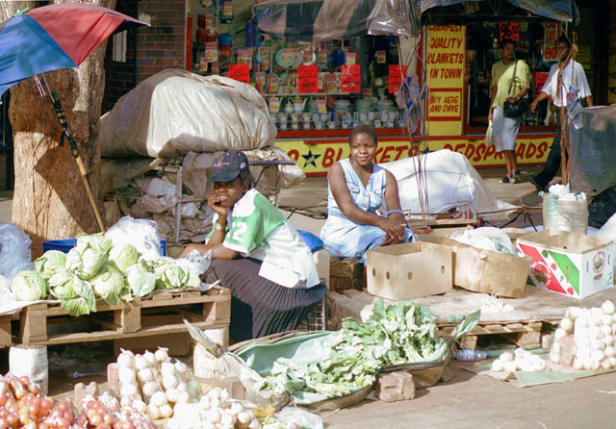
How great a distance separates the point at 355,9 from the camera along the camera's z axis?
804 centimetres

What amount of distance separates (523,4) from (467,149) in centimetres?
725

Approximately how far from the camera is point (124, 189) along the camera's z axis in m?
7.87

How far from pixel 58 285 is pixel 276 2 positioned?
531 cm

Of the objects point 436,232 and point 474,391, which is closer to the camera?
point 474,391

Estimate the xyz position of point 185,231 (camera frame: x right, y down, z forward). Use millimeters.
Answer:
(-1121, 154, 7836)

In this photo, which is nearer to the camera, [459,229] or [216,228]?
[216,228]

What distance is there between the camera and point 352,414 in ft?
14.9

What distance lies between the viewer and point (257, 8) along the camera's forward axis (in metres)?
9.40

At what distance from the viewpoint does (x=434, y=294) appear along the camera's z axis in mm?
6105

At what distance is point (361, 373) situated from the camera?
468cm

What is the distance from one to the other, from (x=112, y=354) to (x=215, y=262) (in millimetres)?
897

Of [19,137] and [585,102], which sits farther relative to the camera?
[585,102]

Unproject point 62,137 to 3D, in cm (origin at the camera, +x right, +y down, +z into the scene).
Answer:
(-171, -54, 595)

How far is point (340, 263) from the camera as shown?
6.32 meters

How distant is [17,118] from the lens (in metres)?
5.91

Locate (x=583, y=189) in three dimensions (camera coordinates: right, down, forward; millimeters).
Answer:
(2817, -251, 8766)

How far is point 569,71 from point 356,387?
750 cm

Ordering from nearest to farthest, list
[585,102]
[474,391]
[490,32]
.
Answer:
[474,391] < [585,102] < [490,32]

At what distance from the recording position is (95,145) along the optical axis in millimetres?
6379

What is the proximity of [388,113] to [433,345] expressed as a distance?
371 inches

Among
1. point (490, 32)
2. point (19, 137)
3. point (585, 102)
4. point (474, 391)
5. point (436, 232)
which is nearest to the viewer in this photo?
point (474, 391)

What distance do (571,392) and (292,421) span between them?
69.0 inches
